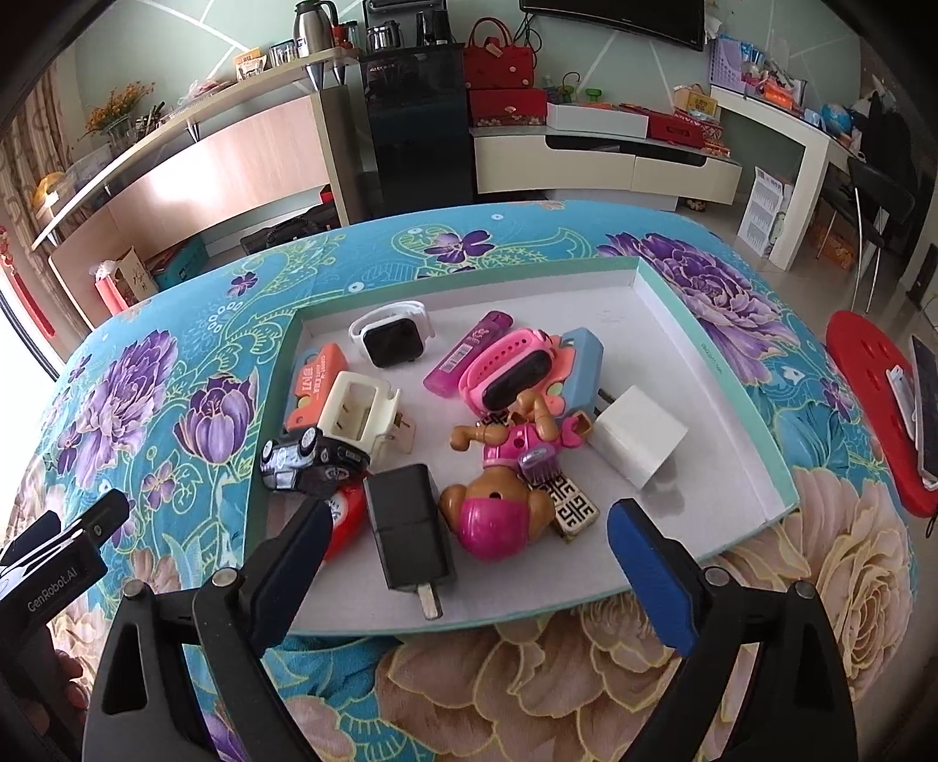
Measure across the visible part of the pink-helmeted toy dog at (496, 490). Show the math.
True span ≈ 7.8 cm
Edges: (470, 553), (537, 393)
Span in the image = √((537 - 470)² + (553 - 393)²) = 173 px
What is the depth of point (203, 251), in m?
1.317
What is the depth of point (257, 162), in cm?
97.5
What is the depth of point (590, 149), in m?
1.053
